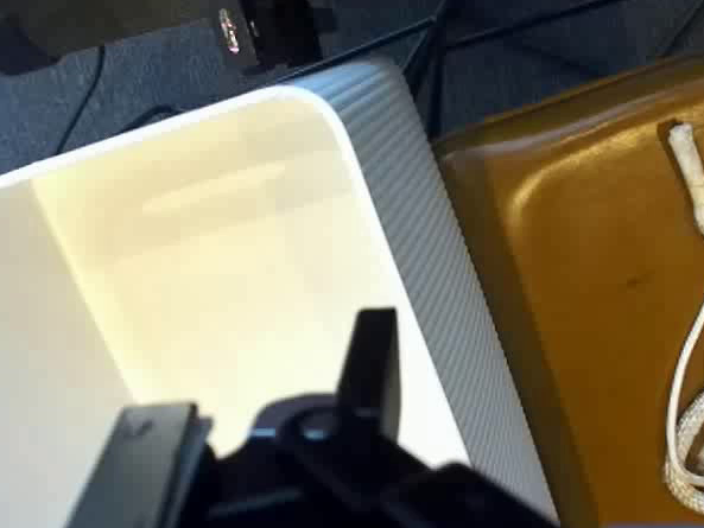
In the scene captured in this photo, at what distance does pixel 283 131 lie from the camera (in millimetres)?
559

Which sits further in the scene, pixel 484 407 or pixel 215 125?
pixel 215 125

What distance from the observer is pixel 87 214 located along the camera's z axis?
61.1 centimetres

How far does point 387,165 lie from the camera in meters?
0.414

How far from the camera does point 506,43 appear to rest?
112.9 centimetres

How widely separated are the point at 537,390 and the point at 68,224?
1.094ft

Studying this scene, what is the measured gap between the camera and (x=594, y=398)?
1.892 ft

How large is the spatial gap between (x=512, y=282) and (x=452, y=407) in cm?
17.3

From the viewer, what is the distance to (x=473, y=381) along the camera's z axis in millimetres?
460

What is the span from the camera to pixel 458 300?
480 mm

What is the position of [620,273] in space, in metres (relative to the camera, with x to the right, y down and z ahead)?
(0.174, 0.006, 0.548)

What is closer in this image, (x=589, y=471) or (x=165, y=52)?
(x=589, y=471)

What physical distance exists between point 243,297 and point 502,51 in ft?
2.180

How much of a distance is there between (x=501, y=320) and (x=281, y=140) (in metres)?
0.184

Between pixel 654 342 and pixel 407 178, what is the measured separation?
0.228 metres

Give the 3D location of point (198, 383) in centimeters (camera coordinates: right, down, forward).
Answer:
(-10.6, 8.5, 64.2)

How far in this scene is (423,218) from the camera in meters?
0.451

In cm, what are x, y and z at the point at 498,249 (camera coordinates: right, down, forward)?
(9.5, -0.9, 55.8)

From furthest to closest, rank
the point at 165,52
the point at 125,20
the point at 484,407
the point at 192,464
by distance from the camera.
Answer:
the point at 165,52 → the point at 125,20 → the point at 484,407 → the point at 192,464

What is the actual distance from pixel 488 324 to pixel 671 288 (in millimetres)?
124

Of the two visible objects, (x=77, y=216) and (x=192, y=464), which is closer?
(x=192, y=464)

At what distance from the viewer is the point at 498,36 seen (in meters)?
1.120

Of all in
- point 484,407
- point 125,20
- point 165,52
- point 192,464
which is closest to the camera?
point 192,464
